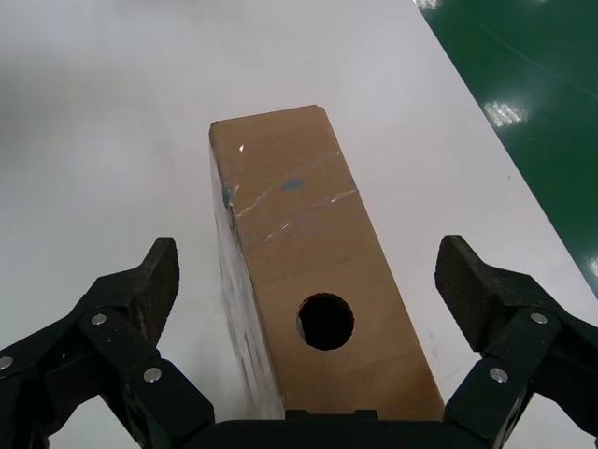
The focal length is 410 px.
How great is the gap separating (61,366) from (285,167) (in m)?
0.094

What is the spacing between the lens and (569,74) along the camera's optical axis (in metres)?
1.488

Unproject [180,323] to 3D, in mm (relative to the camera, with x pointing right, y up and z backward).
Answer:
(-102, -85, -346)

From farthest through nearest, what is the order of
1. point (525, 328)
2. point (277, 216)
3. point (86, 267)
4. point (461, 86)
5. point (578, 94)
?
point (578, 94)
point (461, 86)
point (86, 267)
point (277, 216)
point (525, 328)

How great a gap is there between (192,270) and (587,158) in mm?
1439

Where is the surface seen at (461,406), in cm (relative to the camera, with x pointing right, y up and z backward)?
(2.9, -3.3, -7.4)

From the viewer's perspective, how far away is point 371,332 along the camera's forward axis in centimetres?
13.5

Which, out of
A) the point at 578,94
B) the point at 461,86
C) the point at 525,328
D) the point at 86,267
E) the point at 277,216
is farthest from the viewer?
the point at 578,94

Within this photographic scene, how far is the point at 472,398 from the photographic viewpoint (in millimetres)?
76

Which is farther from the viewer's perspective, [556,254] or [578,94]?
[578,94]

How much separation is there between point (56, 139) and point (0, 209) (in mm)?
87

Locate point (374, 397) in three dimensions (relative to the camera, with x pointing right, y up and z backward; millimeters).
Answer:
(23, -54, -127)

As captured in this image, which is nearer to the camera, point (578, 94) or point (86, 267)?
point (86, 267)

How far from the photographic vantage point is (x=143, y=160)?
40.6cm

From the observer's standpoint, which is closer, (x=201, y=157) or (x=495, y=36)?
(x=201, y=157)

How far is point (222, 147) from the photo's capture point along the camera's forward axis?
0.495 ft

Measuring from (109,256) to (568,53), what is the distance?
1777mm

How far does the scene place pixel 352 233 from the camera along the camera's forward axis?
0.478 ft

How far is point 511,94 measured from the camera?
1430mm

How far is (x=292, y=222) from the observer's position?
0.141 m

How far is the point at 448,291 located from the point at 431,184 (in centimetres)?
30.8

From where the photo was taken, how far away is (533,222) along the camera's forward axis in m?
0.426
